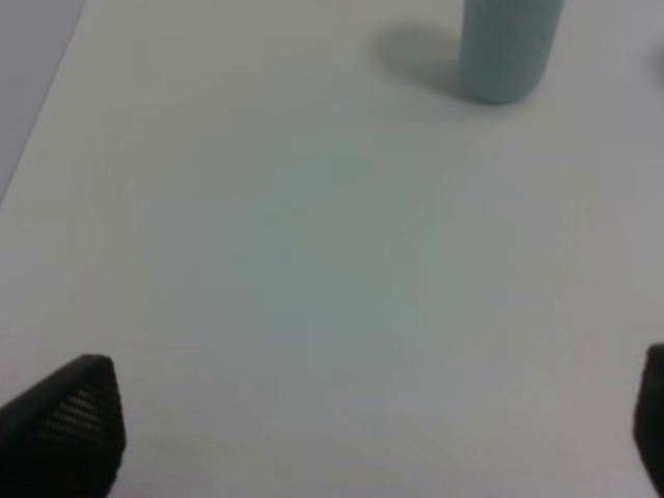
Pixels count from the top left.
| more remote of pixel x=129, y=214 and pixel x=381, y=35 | pixel x=381, y=35 |
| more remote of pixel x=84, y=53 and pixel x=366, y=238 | pixel x=84, y=53 |
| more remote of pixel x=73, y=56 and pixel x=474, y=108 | pixel x=73, y=56 |
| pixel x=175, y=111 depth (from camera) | 19.6 inches |
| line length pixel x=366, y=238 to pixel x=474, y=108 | 5.7 inches |
